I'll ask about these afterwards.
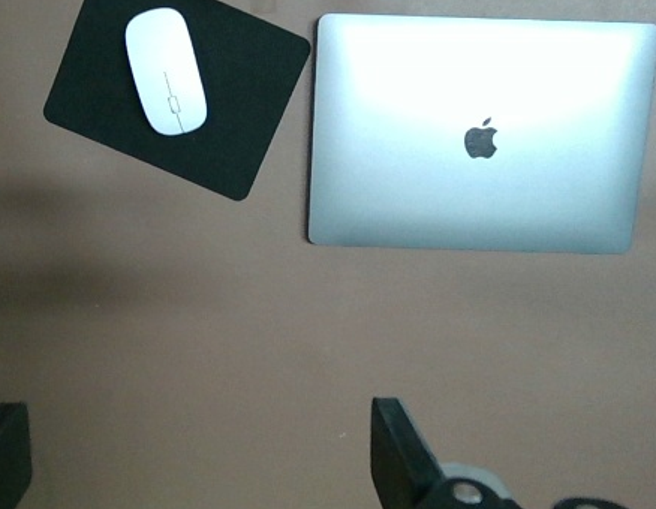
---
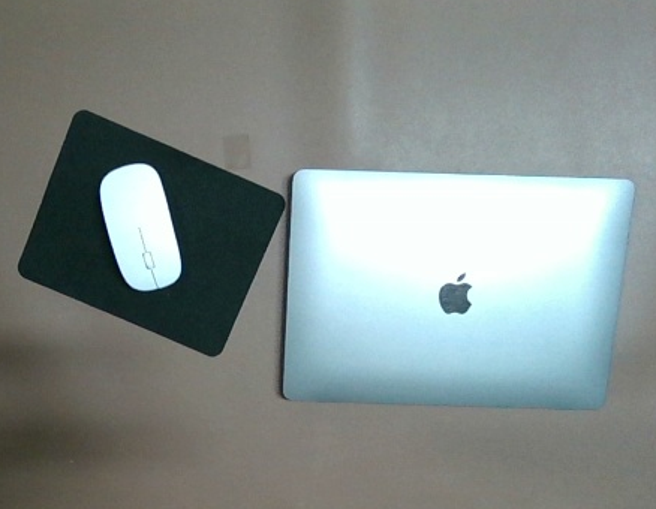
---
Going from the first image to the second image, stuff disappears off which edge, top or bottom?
Bottom
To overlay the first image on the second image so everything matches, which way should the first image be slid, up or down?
Down
